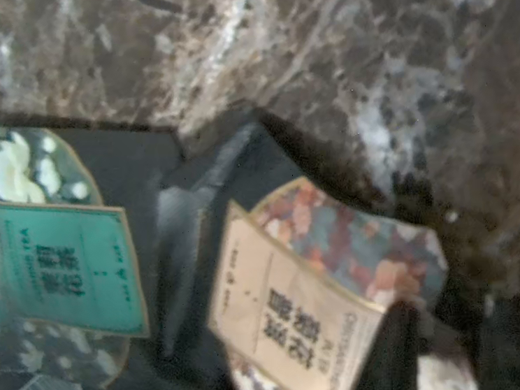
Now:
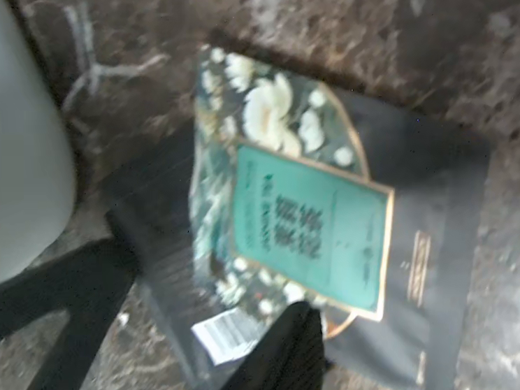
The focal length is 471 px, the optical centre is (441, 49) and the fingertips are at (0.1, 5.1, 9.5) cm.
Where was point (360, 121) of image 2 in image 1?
[85, 154]
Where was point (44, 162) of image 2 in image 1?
out of view
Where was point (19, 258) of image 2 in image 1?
out of view
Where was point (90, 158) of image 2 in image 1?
out of view
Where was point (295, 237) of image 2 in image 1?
[60, 280]
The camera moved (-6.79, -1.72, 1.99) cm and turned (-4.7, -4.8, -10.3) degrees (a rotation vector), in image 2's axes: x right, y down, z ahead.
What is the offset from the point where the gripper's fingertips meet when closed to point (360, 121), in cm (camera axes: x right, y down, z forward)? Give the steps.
Same point in image 1: (85, 154)
Lens distortion: small
Corrected for the turn = (85, 154) rotated by (4.7, 4.8, 10.3) degrees = (138, 52)
Disparity in x = 138 - 360 = -222 px
Pixels from centre = 138 - 441 = -303 px
Depth = (focal length * move right - pixels from centre * move ahead) / disparity = (471 * (-6.79) - (-303) * 1.99) / (-222) = (-3198.09 - (-602.97)) / (-222) = -2595.12 / (-222) = 11.7 cm
Right of the camera = (x - centre x) * depth / focal length = (360 - 441) * 11.7 / 471 = -2.0 cm
Down from the camera = (y - centre y) * depth / focal length = (121 - 49) * 11.7 / 471 = 1.8 cm
From the fingertips = (right, down, depth) - fingertips = (-2.0, 1.8, 11.7) - (0.1, 5.1, 9.5) = (-2.1, -3.3, 2.2) cm
Between the fingers? no
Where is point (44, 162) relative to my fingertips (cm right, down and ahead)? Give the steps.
Same point in image 1: out of view, so can't triangulate
Depth by eye: about 17.7 cm
Right of the camera: about -15.0 cm
Down from the camera: about 4.0 cm
From the fingertips = (right, down, depth) - fingertips = (-15.0, 4.0, 17.7) - (0.1, 5.1, 9.5) = (-15.1, -1.1, 8.2) cm
Between the fingers? no
